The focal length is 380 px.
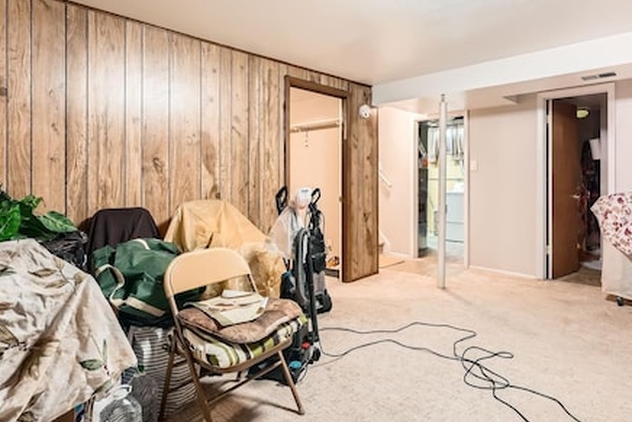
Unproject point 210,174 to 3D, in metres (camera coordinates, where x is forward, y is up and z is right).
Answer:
(3.05, 0.29, -0.78)

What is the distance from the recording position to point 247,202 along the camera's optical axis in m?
3.27

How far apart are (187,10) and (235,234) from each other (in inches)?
57.4

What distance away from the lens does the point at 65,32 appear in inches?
93.6

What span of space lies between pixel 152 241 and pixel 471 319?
2358 millimetres

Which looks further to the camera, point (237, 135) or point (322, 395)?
point (237, 135)

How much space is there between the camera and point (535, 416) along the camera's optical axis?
175 cm

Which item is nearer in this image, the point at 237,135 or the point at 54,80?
the point at 54,80

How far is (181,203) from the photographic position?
285 centimetres

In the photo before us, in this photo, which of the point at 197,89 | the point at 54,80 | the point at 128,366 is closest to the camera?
the point at 128,366

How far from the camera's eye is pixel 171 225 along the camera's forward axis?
270 cm

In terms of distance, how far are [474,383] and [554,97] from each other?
3141 millimetres

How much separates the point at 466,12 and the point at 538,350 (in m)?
2.23

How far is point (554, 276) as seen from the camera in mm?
3911

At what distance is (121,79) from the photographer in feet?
8.48

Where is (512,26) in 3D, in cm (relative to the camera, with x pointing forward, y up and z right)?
(236, 128, 136)

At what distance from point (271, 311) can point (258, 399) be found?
20.9 inches

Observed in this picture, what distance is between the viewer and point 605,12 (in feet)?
6.76

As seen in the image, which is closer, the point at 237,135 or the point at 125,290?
the point at 125,290

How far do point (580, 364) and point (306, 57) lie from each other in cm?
301

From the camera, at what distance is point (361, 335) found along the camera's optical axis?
2807 mm

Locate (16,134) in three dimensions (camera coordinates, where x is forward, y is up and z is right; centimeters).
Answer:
(230, 43, -160)

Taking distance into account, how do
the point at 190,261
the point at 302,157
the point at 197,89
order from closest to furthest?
the point at 190,261 < the point at 197,89 < the point at 302,157
